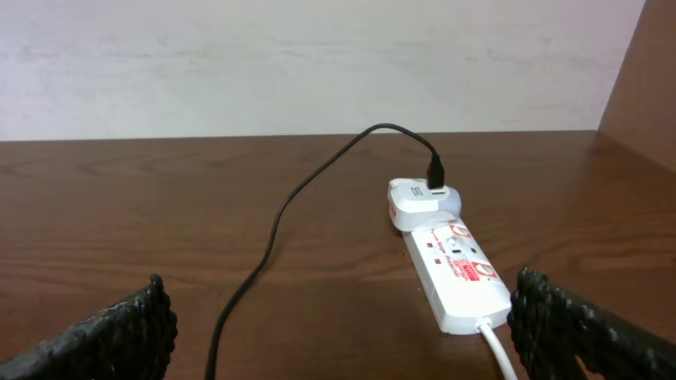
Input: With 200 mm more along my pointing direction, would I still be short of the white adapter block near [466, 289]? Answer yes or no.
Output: no
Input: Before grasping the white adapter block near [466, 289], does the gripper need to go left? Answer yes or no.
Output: no
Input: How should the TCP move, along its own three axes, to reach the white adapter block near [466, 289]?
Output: right 105 mm, then down 117 mm, then forward 145 mm
